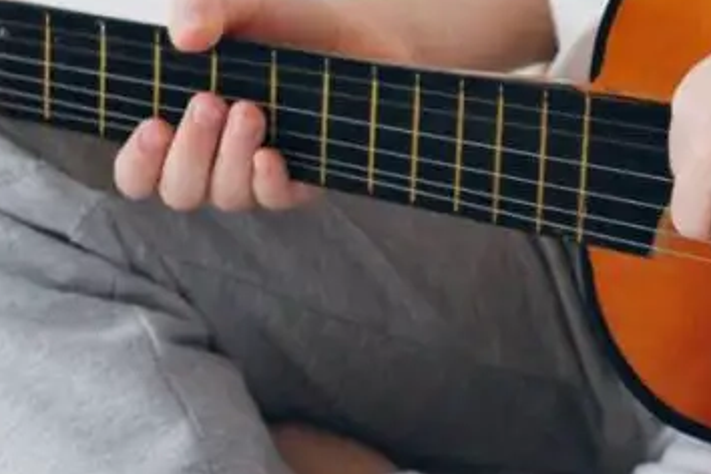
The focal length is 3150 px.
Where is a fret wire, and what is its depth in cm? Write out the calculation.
Location: (543, 169)
Opposite edges: (539, 229), (543, 89)
Apparent size = √((543 − 539)² + (229 − 89)²) = 140 px
Real size ≈ 4.5 cm
Distance from the camera = focal length × real size / apparent size = 3150 × 4.5 / 140 = 101.2 cm
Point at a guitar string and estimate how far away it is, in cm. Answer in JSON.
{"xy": [621, 135], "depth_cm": 98.8}
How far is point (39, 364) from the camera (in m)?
1.04
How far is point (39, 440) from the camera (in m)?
1.03
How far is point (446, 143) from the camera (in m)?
1.02
